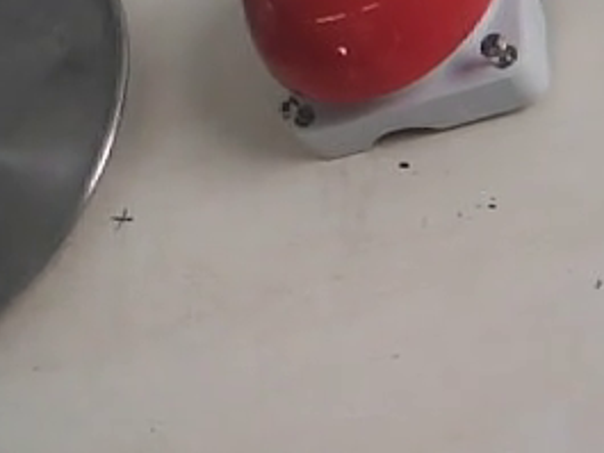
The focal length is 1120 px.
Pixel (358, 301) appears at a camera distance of 36.4cm.
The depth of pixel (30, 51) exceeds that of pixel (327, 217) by 10.6cm.
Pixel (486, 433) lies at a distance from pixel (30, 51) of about 27.3cm.
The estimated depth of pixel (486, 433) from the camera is 32.4cm.
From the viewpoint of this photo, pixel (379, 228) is 37.1cm away.
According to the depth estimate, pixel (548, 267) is 33.5cm from the camera.
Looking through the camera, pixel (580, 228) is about 33.5cm away.
